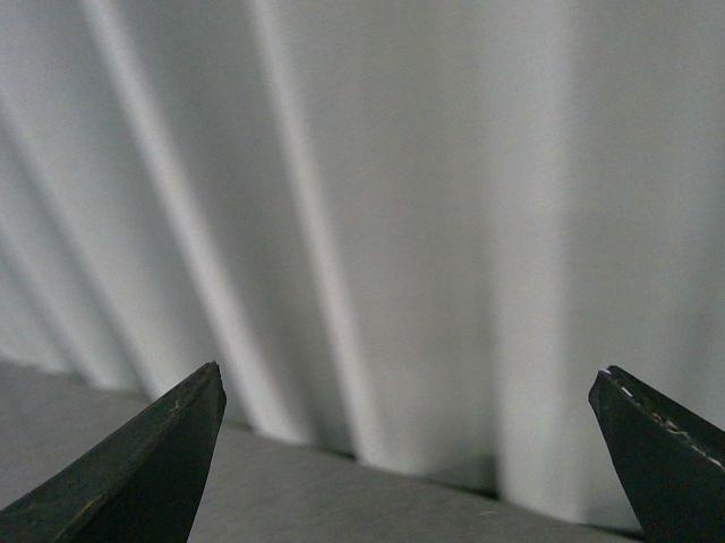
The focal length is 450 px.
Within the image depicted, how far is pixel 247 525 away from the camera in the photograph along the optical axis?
442 mm

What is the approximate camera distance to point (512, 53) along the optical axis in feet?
0.79

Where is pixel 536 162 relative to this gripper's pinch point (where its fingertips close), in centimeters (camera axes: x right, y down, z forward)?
(9.6, -9.2, 16.9)

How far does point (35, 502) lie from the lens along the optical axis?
0.06m

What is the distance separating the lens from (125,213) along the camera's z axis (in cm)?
37.6

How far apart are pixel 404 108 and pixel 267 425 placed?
30.8 cm

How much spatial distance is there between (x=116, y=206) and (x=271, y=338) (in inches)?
6.67

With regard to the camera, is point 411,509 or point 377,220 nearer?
point 377,220

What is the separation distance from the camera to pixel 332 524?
1.407ft

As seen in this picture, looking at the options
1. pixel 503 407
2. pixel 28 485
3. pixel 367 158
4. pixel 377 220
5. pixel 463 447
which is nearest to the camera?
pixel 367 158

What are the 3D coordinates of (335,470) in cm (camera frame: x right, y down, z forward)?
(-2.9, 20.6, 48.0)

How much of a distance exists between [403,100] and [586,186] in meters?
0.12

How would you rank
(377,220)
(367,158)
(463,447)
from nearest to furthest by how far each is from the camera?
1. (367,158)
2. (377,220)
3. (463,447)

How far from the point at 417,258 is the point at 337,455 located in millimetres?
286

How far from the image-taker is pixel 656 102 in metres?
0.22

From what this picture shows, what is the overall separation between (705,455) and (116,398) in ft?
2.17

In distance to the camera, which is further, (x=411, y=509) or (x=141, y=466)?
(x=411, y=509)

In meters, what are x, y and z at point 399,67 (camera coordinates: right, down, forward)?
(0.021, -0.119, 0.254)

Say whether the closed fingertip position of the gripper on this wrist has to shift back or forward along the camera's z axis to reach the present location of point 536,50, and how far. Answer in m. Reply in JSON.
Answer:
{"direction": "forward", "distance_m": 0.138}

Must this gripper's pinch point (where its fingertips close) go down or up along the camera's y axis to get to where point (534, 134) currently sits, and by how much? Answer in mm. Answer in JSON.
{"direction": "up", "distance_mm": 106}

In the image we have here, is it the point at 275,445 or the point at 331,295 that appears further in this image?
the point at 275,445

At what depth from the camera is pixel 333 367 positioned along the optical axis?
1.300 ft

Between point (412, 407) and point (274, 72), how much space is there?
0.28 metres

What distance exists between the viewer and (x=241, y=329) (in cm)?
35.9

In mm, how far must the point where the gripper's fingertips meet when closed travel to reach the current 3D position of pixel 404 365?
274

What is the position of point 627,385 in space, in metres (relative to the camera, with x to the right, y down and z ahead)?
(0.052, 0.021, 0.089)

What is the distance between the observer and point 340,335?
0.38m
